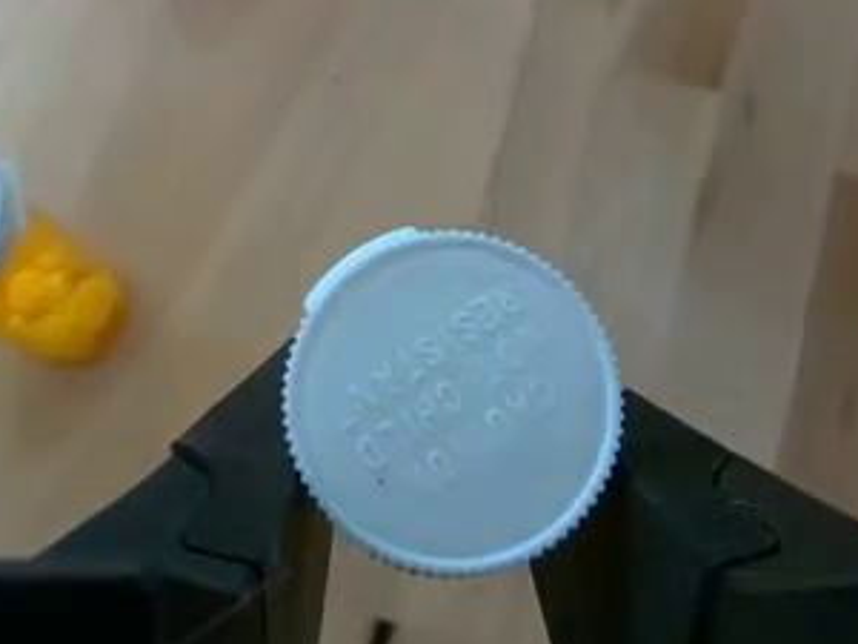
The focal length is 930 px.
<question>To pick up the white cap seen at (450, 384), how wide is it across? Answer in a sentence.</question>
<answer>Side to side, the width of the white cap seen at (450, 384) is about 2.6cm.</answer>
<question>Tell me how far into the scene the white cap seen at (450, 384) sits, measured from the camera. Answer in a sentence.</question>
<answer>The white cap seen at (450, 384) lies at roughly 7.1cm from the camera.</answer>
